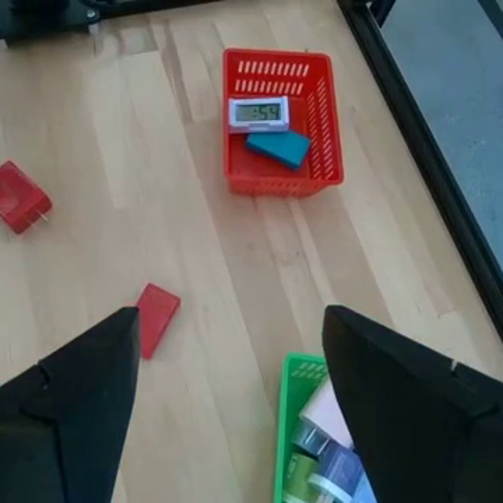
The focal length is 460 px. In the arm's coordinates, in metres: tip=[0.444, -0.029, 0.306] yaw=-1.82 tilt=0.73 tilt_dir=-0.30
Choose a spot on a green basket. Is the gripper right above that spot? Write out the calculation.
Green basket: at (322, 433)
Spot straight below the gripper: (191, 396)
Offset right in the image ≈ 0.102 m
Offset up in the image ≈ -0.030 m
Image right, in the arm's axes = (cos(yaw), sin(yaw)) = (cos(-1.82), sin(-1.82)) = (-0.247, -0.969)
Image up, in the arm's axes = (-sin(yaw), cos(yaw)) = (0.969, -0.247)
Move = offset right · image right + offset up · image up = 0.102 · (-0.247, -0.969) + (-0.030) · (0.969, -0.247) = (-0.054, -0.091) m
New position = tip + move = (0.444, -0.029) + (-0.054, -0.091) = (0.390, -0.120) m
Distance to move = √((-0.054)² + (-0.091)²) = 0.106 m
Lined up (within 0.02 m)? 0.106 ≥ 0.02, so no
